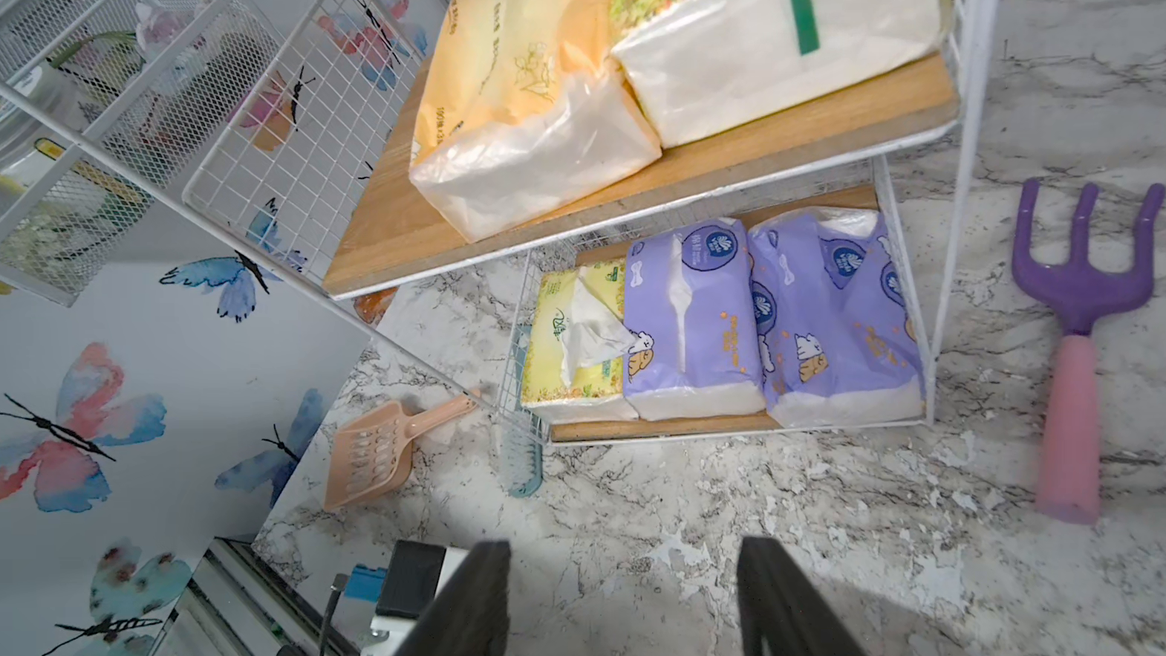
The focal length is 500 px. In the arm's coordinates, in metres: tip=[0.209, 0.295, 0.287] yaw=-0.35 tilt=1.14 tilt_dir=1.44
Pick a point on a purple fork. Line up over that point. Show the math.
Purple fork: at (1084, 293)
Going straight down, the gripper lands at: (815, 648)
Offset right in the image ≈ 0.206 m
Offset up in the image ≈ 0.174 m
Image right, in the arm's axes = (cos(yaw), sin(yaw)) = (cos(-0.35), sin(-0.35)) = (0.939, -0.343)
Image up, in the arm's axes = (-sin(yaw), cos(yaw)) = (0.343, 0.939)
Move = offset right * image right + offset up * image up = 0.206 * (0.939, -0.343) + 0.174 * (0.343, 0.939) = (0.253, 0.093) m
Target = tip + move = (0.209, 0.295) + (0.253, 0.093) = (0.462, 0.388) m
Length of the move = sqrt(0.253^2 + 0.093^2) = 0.270 m
Lined up before the move (within 0.02 m)? 0.270 >= 0.02, so no
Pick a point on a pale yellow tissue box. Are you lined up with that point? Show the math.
Pale yellow tissue box: at (594, 401)
Going straight down, the gripper lands at: (815, 648)
Offset right in the image ≈ -0.120 m
Offset up in the image ≈ 0.146 m
Image right, in the arm's axes = (cos(yaw), sin(yaw)) = (cos(-0.35), sin(-0.35)) = (0.939, -0.343)
Image up, in the arm's axes = (-sin(yaw), cos(yaw)) = (0.343, 0.939)
Move = offset right * image right + offset up * image up = -0.120 * (0.939, -0.343) + 0.146 * (0.343, 0.939) = (-0.063, 0.178) m
Target = tip + move = (0.209, 0.295) + (-0.063, 0.178) = (0.146, 0.473) m
Length of the move = sqrt((-0.063)^2 + 0.178^2) = 0.189 m
Lined up (within 0.02 m)? 0.189 >= 0.02, so no
